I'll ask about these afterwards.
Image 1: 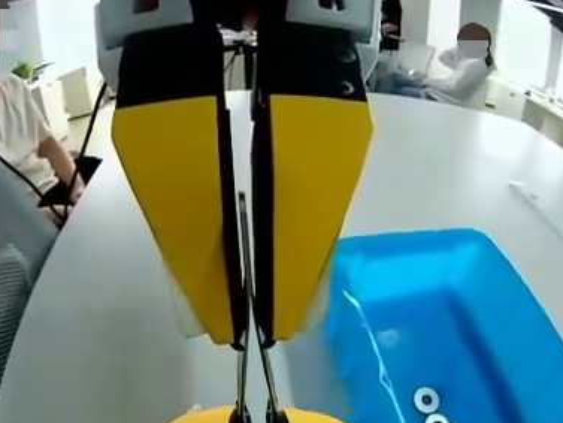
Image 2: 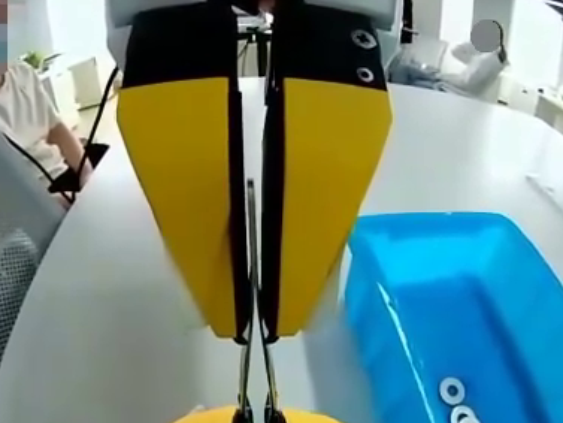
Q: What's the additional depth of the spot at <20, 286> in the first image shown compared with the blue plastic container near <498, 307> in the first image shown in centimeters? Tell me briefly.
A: 3.8 cm, approximately.
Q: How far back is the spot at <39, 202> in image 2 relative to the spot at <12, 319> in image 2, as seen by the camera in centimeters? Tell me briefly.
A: The gap is 6.1 cm.
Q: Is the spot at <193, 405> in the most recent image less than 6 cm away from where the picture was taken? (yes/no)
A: No
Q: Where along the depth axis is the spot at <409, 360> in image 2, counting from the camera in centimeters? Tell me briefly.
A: 9.9 cm or so.
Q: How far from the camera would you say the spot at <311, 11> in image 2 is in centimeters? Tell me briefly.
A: It's 5.8 cm away.
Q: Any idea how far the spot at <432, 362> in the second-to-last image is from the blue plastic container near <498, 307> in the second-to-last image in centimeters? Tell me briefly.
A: Just about 5.8 cm.
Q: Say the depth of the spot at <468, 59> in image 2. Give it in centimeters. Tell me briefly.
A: 175.1 cm or so.
